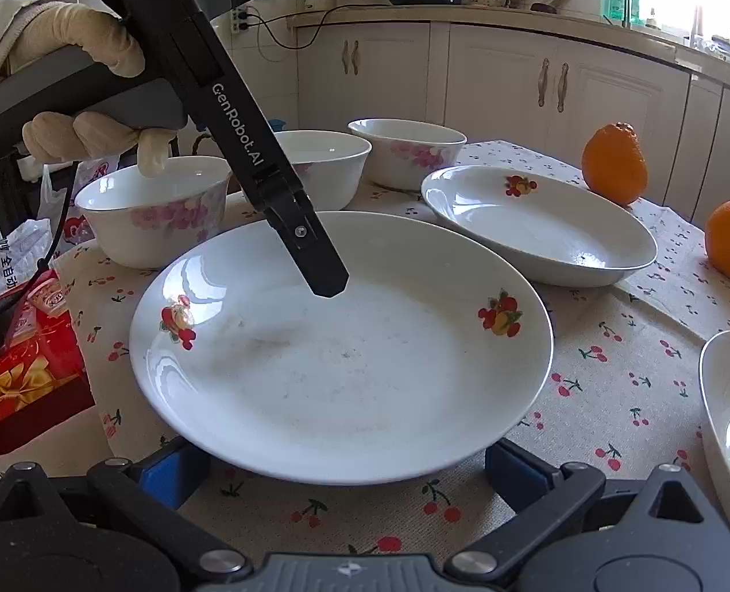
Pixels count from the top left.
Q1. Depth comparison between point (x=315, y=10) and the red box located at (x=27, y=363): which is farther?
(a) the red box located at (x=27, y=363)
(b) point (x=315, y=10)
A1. (b) point (x=315, y=10)

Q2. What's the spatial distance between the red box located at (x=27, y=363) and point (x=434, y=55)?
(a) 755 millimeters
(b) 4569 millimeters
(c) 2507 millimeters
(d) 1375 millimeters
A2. (d) 1375 millimeters

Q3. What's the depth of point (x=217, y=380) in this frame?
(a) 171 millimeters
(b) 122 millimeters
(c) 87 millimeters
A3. (a) 171 millimeters

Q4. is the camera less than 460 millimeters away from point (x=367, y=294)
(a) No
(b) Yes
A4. (b) Yes

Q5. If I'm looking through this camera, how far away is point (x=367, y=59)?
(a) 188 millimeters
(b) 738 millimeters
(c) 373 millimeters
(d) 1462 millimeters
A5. (d) 1462 millimeters

